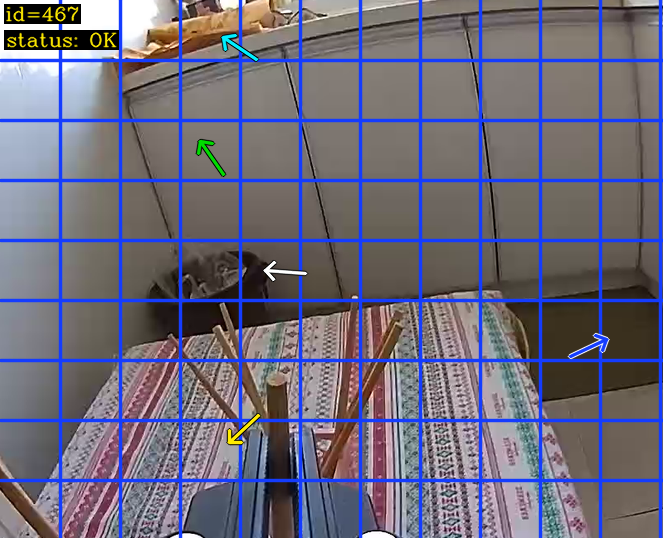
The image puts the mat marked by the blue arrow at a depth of 1.08m.
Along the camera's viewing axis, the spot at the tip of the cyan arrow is 1.05m out.
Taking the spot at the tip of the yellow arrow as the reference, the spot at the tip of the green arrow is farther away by 0.59m.
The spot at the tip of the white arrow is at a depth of 1.14m.
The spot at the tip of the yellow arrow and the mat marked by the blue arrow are 0.93m apart.
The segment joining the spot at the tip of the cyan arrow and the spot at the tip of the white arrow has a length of 0.54m.
